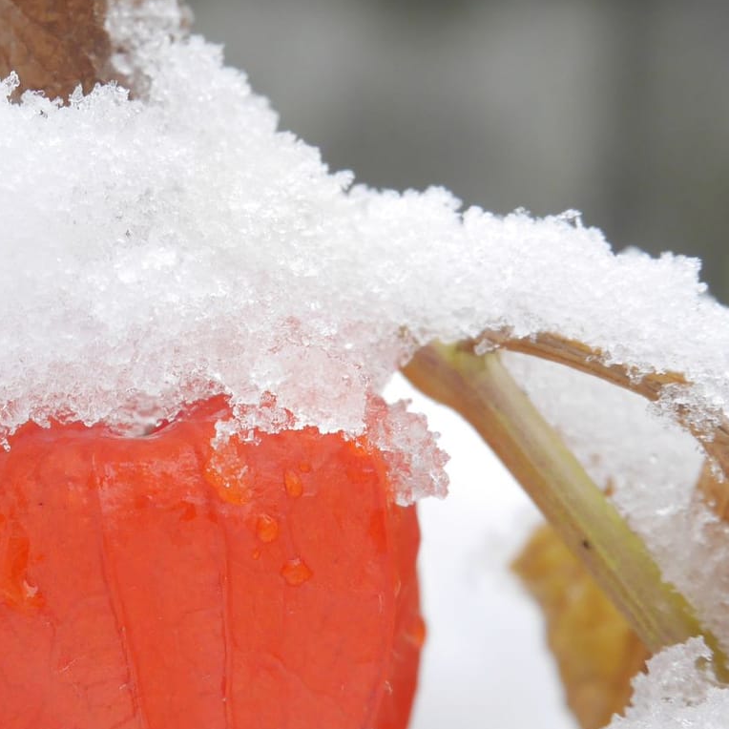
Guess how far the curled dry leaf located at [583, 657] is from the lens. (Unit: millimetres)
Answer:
198 millimetres
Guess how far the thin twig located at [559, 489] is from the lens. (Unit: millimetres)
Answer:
168 millimetres
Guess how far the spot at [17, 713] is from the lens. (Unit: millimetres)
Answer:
169 millimetres
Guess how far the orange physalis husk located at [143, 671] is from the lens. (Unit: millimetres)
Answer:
168 millimetres
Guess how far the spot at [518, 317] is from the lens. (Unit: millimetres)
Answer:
165 millimetres
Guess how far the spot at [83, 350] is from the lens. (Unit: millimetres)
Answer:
165 millimetres
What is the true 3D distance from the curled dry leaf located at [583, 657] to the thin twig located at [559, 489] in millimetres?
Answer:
35 millimetres
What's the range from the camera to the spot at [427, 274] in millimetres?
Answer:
167 millimetres
